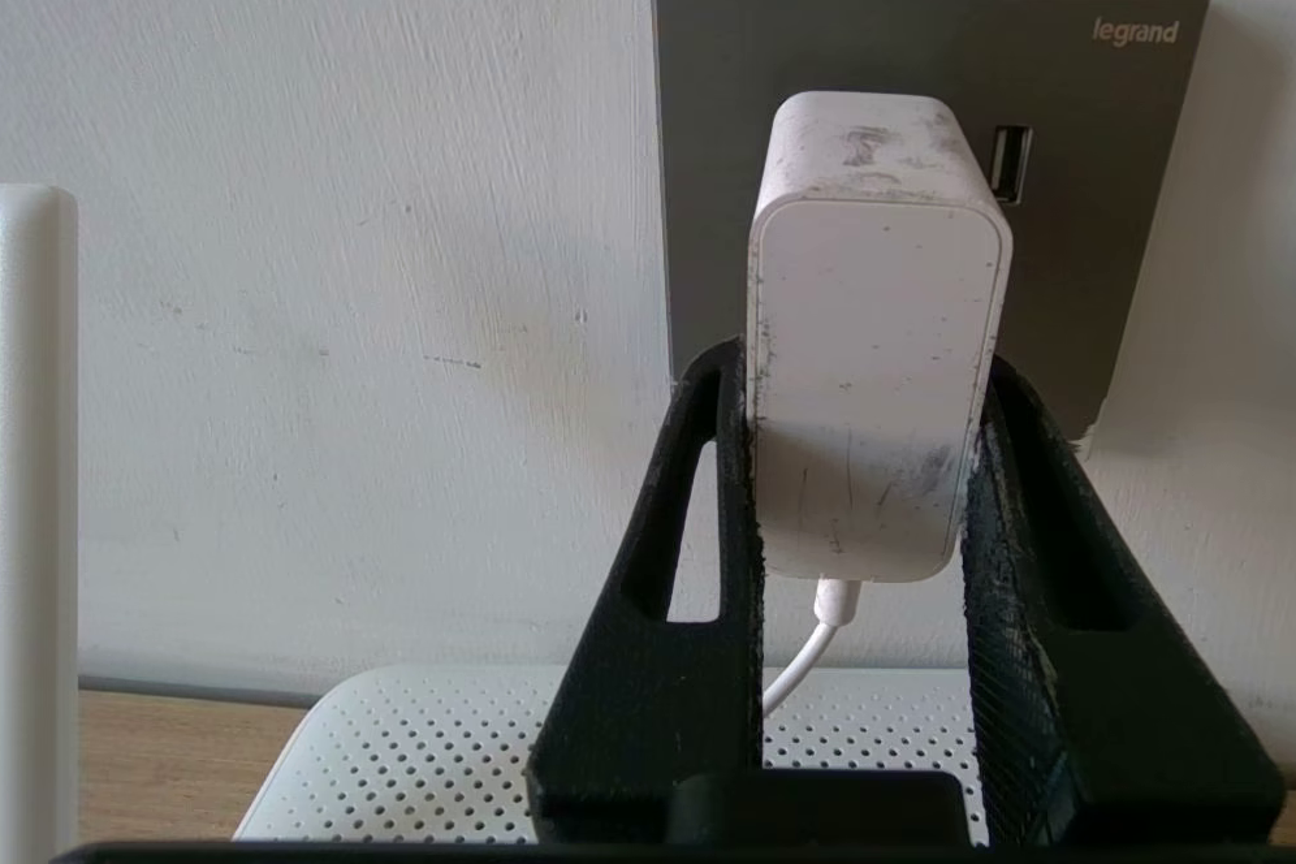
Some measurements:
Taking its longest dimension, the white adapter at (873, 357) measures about 7 cm.
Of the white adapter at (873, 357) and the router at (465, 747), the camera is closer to the white adapter.
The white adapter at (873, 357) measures 3 cm across.
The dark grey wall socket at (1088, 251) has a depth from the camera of 16 cm.
